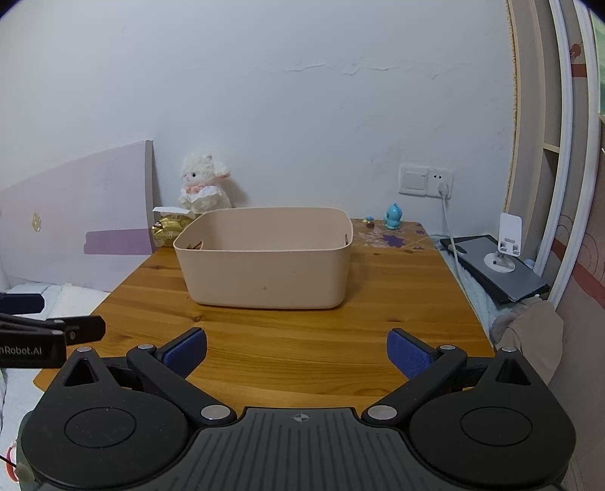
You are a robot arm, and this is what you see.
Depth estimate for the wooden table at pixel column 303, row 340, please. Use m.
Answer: 0.41 m
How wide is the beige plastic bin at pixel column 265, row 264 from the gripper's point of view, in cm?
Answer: 27 cm
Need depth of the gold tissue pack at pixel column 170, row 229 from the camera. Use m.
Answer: 0.70 m
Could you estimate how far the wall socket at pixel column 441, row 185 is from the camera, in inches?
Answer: 30 in
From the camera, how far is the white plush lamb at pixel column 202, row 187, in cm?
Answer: 75 cm
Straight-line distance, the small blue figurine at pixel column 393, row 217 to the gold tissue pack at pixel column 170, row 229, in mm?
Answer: 614 mm
